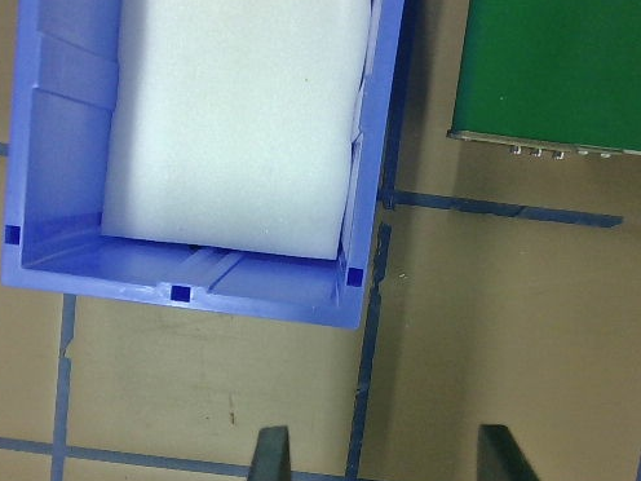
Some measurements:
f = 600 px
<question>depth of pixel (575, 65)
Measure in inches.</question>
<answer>I'd say 14.8 in.</answer>
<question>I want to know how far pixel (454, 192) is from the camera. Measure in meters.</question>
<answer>Depth: 0.459 m.</answer>
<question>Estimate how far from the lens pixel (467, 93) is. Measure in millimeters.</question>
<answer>Somewhere near 385 mm.</answer>
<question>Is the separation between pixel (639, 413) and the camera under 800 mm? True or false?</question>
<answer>true</answer>
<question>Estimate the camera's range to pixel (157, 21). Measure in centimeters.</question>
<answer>42.0 cm or so.</answer>
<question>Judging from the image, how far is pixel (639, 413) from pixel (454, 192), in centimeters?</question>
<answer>It comes to 23.5 cm.</answer>
